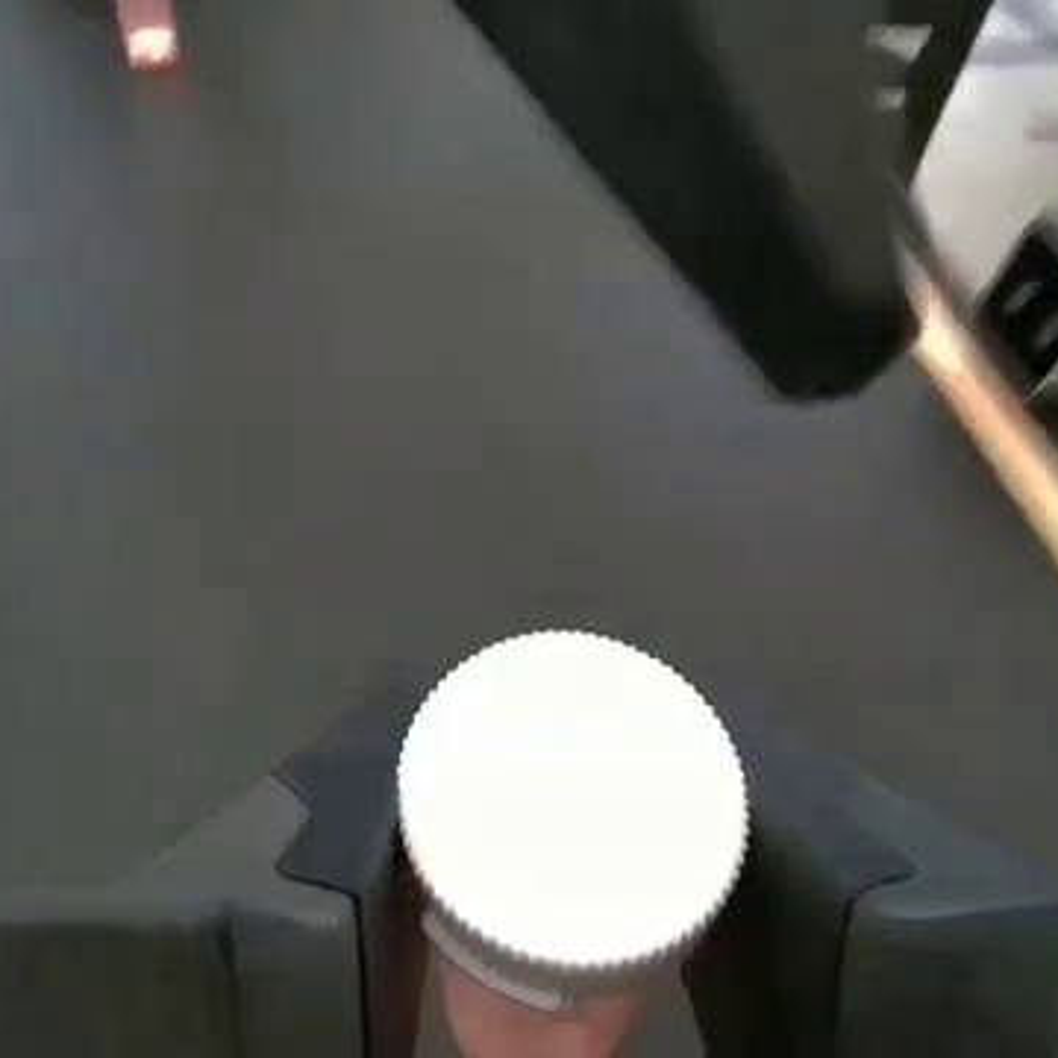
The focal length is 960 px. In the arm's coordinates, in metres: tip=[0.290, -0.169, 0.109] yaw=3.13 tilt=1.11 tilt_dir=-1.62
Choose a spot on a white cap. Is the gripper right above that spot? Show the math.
White cap: at (568, 794)
Where the gripper would land: (530, 703)
Error right in the image ~ -0.001 m
Error up in the image ~ -0.023 m
Image right, in the arm's axes = (cos(yaw), sin(yaw)) = (cos(3.13), sin(3.13)) = (-1.000, 0.012)
Image up, in the arm's axes = (-sin(yaw), cos(yaw)) = (-0.012, -1.000)
Move = error right * image right + error up * image up = -0.001 * (-1.000, 0.012) + (-0.023) * (-0.012, -1.000) = (0.001, 0.023) m
Goal = tip + move = (0.290, -0.169) + (0.001, 0.023) = (0.291, -0.146) m
Distance to move = sqrt(0.001**2 + 0.023**2) = 0.023 m
Lined up (within 0.02 m)? 0.023 >= 0.02, so no
